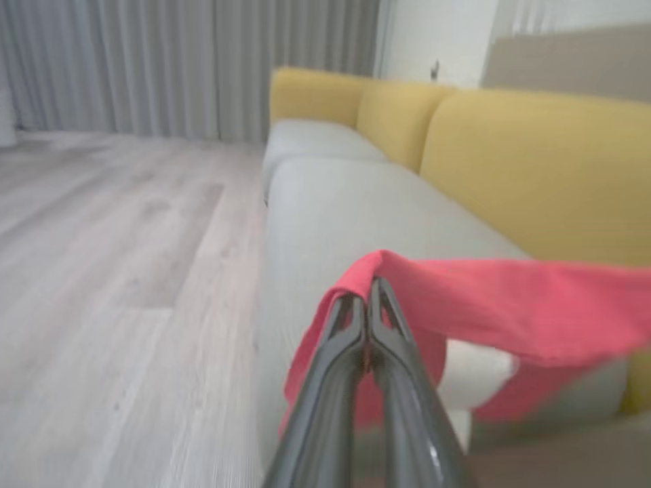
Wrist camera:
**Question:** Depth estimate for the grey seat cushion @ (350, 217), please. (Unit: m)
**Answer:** 0.769 metres, roughly.

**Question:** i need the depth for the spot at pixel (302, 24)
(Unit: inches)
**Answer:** Roughly 120.5 inches.

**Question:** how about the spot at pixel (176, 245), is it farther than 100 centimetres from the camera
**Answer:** Yes

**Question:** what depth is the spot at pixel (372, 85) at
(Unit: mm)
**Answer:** Approximately 2267 millimetres.

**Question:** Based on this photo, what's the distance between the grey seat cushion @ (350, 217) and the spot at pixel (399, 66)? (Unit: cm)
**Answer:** It's about 225.7 centimetres.

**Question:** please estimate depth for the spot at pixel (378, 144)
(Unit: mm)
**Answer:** The spot at pixel (378, 144) sits about 1893 millimetres away.

